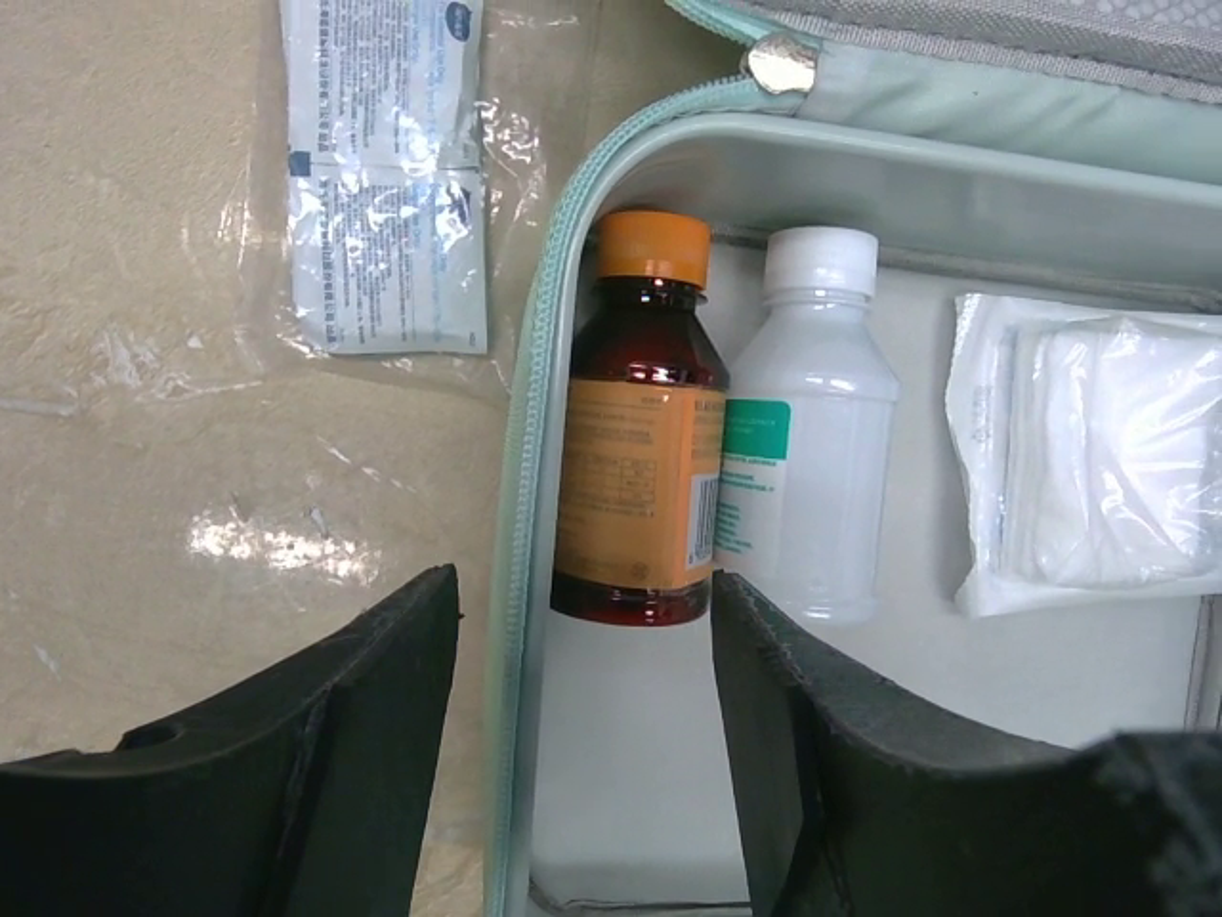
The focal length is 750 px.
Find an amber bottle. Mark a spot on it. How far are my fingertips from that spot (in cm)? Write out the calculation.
Where the fingertips would meet: pixel (582, 588), depth ≈ 14.8 cm
Amber bottle: pixel (652, 381), depth ≈ 17.4 cm
Ahead = object depth - fingertip depth = 17.4 - 14.8 = 2.6 cm
Right of the fingertips ≈ 1.5 cm
Down from the fingertips ≈ -4.4 cm
Straight-line distance = √(ahead² + right² + down²) = √(2.6² + 1.5² + (-4.4)²) = 5.3 cm
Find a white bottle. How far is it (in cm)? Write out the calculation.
Location: (812, 383)
Edge pixels: (728, 416), (888, 433)
Span in pixels = √((888 - 728)² + (433 - 416)²) = 161 px
True span ≈ 4.0 cm
Distance = focal length · true span / span in pixels = 750 · 4.0 / 161 = 18.6 cm
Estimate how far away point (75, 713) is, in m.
0.205
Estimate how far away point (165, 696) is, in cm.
20.8
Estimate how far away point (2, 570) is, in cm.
19.9
